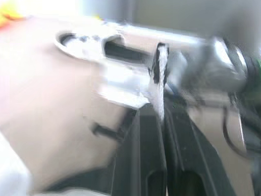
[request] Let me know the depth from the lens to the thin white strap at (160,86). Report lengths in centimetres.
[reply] 8.3 centimetres
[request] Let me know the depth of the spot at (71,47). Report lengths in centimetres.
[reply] 51.2 centimetres
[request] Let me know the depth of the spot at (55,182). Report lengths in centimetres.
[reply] 22.5 centimetres
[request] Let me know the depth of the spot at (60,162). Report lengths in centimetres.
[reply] 24.9 centimetres
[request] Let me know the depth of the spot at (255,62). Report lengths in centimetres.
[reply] 25.4 centimetres
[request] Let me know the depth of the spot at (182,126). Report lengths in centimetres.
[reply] 6.9 centimetres
